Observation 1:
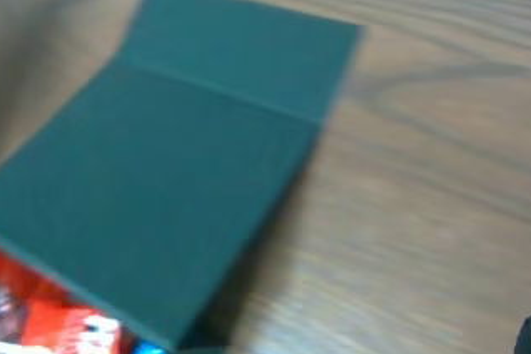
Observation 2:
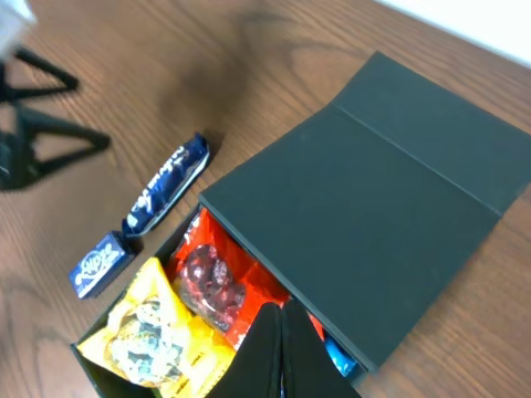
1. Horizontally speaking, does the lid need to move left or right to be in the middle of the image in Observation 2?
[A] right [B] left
B
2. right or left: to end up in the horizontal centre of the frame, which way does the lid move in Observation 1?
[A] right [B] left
A
